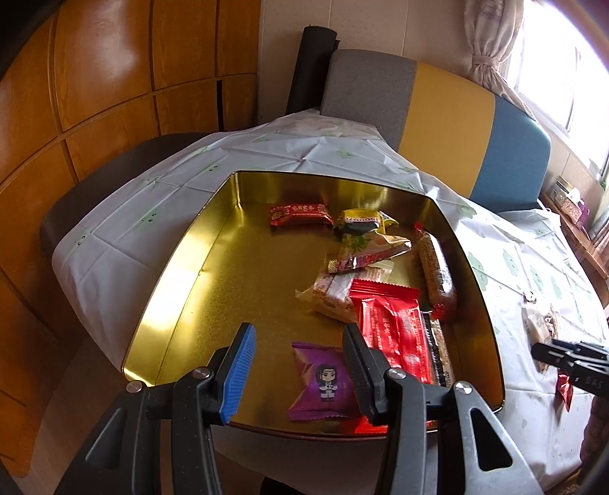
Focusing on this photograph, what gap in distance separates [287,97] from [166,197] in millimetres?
1193

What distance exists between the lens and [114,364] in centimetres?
15.9

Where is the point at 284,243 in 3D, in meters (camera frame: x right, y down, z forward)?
(-0.017, -0.026, 0.267)

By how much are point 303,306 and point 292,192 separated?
6.37 inches

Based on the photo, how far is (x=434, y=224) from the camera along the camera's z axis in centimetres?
26.3

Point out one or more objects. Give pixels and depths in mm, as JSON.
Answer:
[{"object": "purple packet", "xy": [324, 381], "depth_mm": 138}, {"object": "red packet", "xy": [396, 328], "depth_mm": 154}, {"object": "gold tin", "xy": [183, 274], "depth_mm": 197}]

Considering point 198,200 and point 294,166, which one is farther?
point 294,166

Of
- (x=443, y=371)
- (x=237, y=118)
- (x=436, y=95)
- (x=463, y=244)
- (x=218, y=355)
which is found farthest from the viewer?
(x=237, y=118)

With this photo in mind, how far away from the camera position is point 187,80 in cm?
66.0

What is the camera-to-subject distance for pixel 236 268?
23.8 centimetres

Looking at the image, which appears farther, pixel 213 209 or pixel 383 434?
pixel 213 209

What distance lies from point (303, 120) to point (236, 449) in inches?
34.16

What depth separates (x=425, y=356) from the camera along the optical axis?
143 millimetres

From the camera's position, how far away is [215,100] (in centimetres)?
87.8

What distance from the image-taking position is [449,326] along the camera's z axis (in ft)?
0.65

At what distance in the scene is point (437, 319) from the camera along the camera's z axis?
0.18m

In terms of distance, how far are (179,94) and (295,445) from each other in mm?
1101

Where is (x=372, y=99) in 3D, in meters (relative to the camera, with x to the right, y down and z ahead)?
(0.306, -0.697, 0.765)
